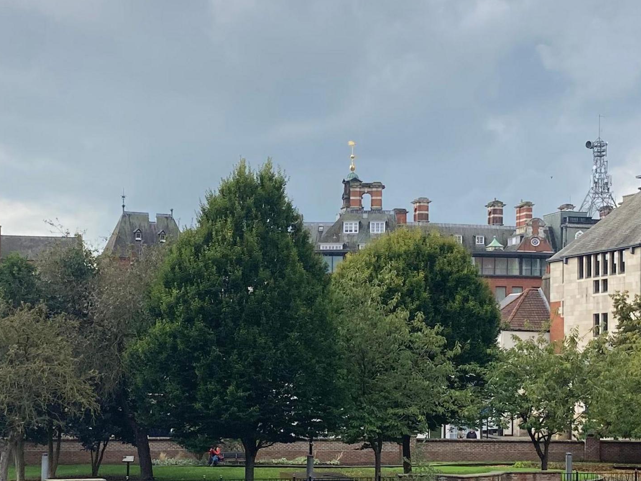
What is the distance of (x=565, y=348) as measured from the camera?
3963cm

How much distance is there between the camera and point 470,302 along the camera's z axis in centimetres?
4746

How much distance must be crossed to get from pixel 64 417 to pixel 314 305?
27.5 ft

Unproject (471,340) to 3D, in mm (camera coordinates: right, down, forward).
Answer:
(5690, 3801, 47004)

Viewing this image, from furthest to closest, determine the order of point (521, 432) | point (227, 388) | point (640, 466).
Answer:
point (521, 432) → point (640, 466) → point (227, 388)

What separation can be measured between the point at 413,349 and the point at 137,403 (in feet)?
30.2

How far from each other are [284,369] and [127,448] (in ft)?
47.6

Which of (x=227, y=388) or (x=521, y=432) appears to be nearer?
(x=227, y=388)

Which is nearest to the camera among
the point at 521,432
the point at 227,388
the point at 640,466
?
the point at 227,388

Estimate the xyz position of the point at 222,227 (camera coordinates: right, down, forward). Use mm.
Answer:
(-2792, -351, 35601)

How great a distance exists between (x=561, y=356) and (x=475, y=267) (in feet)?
37.7

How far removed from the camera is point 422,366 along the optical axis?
39.3 metres

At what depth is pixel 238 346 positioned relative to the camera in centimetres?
3421

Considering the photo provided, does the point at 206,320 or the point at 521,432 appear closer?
the point at 206,320

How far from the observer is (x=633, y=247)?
62440 mm

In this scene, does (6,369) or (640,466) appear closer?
(6,369)

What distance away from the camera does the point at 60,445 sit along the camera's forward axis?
45.8 m

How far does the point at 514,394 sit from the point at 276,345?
8.30 metres

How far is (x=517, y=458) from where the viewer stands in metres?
47.3

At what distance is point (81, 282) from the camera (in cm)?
3880

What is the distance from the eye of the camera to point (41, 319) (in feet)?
122

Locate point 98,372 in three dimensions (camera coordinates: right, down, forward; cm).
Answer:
(-653, 389, 3651)

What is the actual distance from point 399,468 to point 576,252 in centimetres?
3017
